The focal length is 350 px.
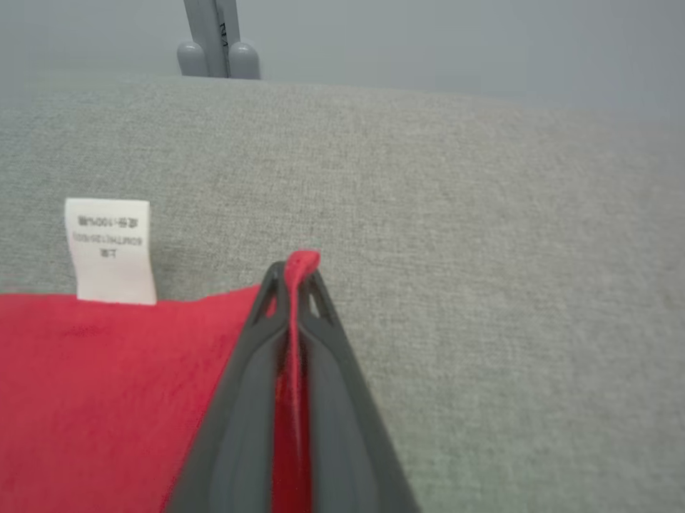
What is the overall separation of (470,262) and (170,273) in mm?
110

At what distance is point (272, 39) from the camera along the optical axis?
1.431 ft

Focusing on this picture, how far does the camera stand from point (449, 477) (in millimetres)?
97

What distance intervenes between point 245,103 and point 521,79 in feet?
1.390

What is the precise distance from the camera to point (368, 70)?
46.7 cm

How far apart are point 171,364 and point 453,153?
0.154 metres

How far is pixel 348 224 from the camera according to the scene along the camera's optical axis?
141 mm

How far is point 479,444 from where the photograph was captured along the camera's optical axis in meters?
0.103

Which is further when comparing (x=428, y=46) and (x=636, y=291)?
(x=428, y=46)

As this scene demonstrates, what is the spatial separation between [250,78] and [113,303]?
45.0 cm

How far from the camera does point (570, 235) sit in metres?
0.154

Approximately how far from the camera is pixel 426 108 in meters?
0.203

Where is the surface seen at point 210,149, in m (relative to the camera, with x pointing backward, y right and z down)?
(-0.159, -0.063, -0.052)

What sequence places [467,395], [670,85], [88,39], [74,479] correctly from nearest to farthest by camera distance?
1. [74,479]
2. [467,395]
3. [88,39]
4. [670,85]

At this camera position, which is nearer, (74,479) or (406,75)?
(74,479)

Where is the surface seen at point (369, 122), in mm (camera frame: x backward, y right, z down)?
(-187, 14, -71)

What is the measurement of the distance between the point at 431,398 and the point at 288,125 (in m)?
0.142

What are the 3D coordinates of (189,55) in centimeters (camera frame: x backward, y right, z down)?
(-43.4, -20.3, -26.9)

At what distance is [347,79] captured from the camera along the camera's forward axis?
1.565 ft

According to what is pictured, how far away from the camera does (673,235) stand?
16.4 cm

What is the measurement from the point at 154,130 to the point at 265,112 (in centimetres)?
5.9

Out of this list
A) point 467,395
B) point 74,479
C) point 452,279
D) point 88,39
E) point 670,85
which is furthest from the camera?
point 670,85
